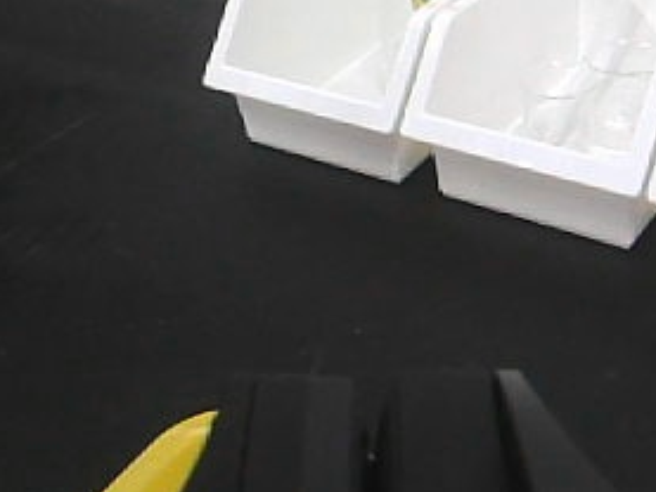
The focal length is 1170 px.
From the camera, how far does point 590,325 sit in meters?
0.627

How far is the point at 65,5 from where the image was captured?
1074mm

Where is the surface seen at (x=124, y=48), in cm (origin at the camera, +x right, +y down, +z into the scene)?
(-17.2, -16.8, 98.3)

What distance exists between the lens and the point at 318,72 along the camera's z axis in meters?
0.857

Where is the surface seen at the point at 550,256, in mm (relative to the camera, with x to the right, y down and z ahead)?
(130, 6, 679)

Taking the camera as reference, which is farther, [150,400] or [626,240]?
[626,240]

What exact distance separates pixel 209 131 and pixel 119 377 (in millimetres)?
264

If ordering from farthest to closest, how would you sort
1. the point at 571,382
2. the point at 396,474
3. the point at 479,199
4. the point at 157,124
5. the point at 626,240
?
the point at 157,124
the point at 479,199
the point at 626,240
the point at 571,382
the point at 396,474

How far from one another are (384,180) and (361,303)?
5.11 inches

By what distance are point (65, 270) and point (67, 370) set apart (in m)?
0.095

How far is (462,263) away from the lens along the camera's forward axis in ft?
2.247

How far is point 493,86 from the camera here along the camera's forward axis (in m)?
0.758

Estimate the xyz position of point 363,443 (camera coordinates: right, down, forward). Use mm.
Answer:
(3, 17, 105)

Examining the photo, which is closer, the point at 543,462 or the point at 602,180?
the point at 543,462

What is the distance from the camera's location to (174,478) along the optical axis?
533 mm

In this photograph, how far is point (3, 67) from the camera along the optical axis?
97.6 centimetres

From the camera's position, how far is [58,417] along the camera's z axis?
2.020 ft

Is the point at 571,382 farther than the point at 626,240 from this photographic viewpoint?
No

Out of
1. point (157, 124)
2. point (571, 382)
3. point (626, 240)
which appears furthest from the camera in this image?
point (157, 124)

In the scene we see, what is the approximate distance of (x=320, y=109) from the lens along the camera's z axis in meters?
0.736

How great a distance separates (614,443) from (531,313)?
0.103 meters

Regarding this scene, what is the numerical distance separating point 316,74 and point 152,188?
15.4 cm

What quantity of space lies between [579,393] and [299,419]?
496mm
